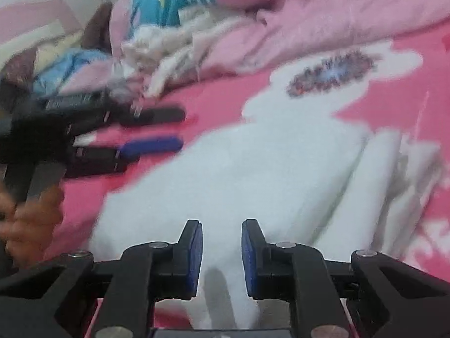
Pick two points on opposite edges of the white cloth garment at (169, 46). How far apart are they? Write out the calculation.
Physical size ≈ 26.0 cm
Endpoints: (137, 69), (226, 8)
Apparent size = √((226 - 137)² + (69 - 8)²) = 108 px
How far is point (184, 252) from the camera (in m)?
0.102
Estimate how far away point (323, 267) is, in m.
0.084
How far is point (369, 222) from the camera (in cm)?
14.8
